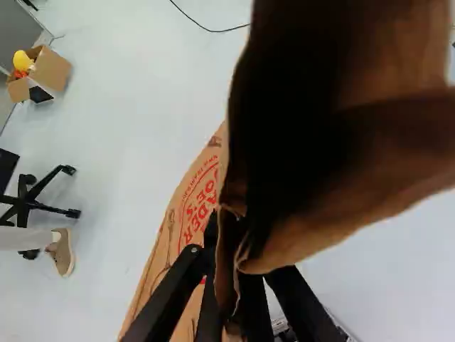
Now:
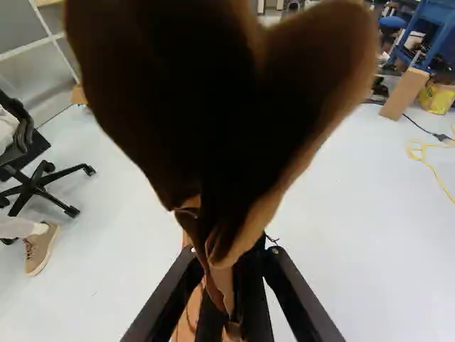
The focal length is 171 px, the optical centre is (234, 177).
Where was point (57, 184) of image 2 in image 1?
[46, 193]
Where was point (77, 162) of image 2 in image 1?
[53, 166]
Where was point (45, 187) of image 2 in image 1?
[37, 199]
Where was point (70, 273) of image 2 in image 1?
[99, 264]
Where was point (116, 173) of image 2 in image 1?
[96, 165]
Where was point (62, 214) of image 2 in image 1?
[65, 218]
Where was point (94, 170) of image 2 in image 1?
[73, 168]
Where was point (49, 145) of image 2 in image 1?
[18, 157]
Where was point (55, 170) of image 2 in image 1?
[37, 180]
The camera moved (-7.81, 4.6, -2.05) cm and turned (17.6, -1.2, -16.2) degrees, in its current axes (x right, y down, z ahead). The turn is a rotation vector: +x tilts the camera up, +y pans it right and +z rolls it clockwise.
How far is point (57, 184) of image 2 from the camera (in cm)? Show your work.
Same point in image 1: (46, 193)
Lens distortion: too large to triangulate
Depth by eye ≈ 121.1 cm
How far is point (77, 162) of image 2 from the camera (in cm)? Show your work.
Same point in image 1: (53, 166)
Lens distortion: too large to triangulate
Depth by eye ≈ 135.6 cm
